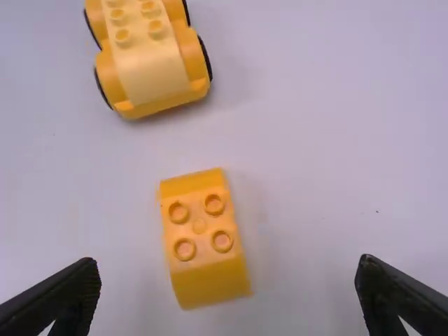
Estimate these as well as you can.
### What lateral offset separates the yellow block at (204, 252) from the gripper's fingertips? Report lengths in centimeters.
Close to 0.9 centimeters left.

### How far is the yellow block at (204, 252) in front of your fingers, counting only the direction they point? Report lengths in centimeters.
Around 1.7 centimeters forward.

